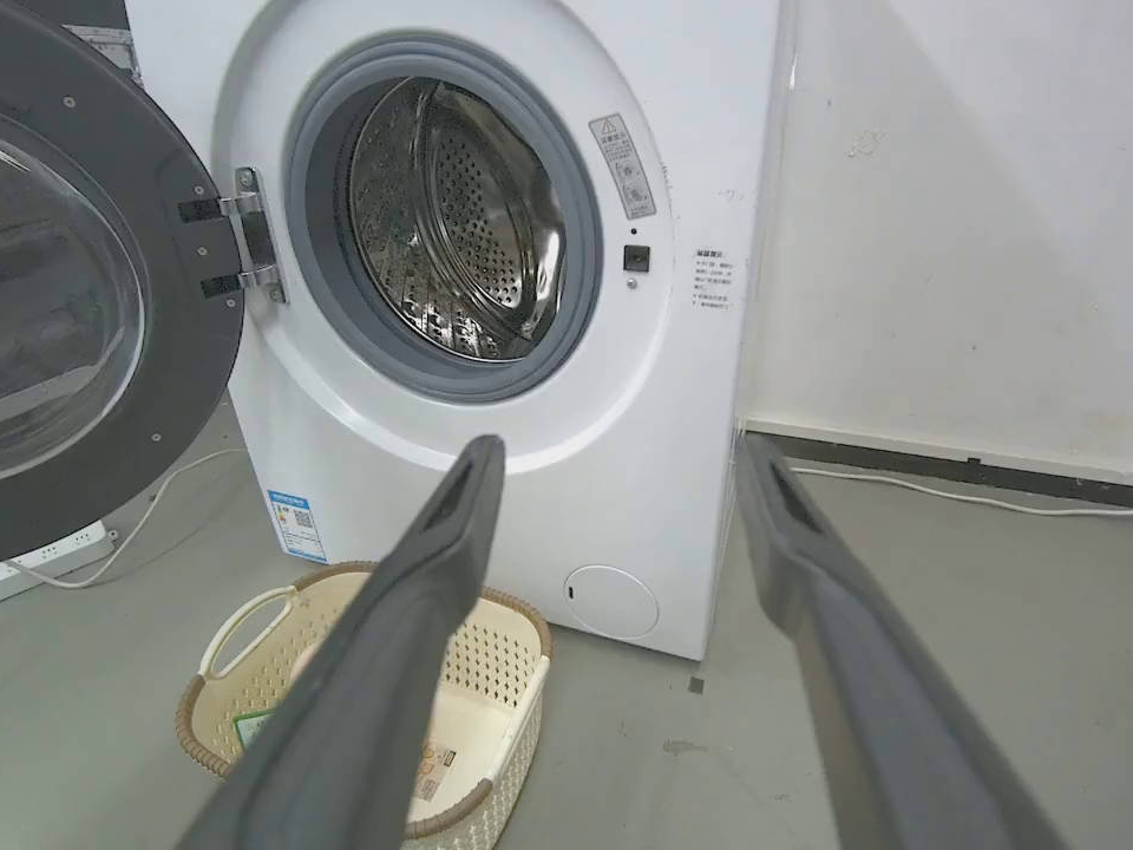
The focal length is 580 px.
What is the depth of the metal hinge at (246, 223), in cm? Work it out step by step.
True size ≈ 11.8 cm
Opposite edges: (235, 176), (262, 291)
Size in pixels = √((262 - 235)² + (291 - 176)²) = 118 px
Depth = focal length · true size / size in pixels = 580 · 11.8 / 118 = 58.0 cm
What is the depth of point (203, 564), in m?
0.852
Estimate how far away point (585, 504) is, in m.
0.607
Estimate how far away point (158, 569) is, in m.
0.845
